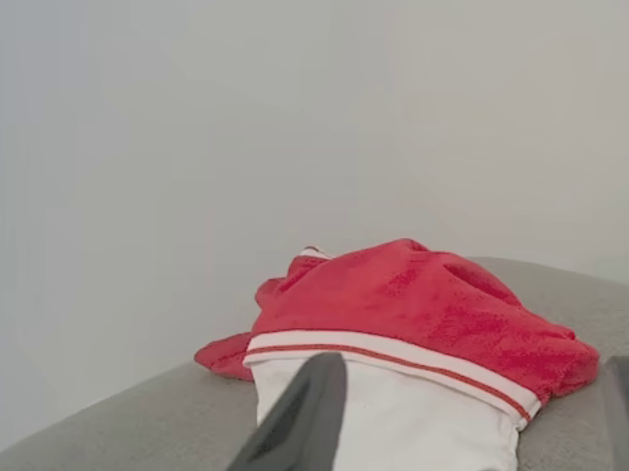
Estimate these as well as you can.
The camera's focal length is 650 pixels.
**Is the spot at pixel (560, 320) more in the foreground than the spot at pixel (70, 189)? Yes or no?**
yes

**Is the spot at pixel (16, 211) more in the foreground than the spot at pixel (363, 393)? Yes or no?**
no

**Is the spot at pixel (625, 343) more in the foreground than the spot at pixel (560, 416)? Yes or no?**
no

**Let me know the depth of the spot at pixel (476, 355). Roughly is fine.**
314 mm

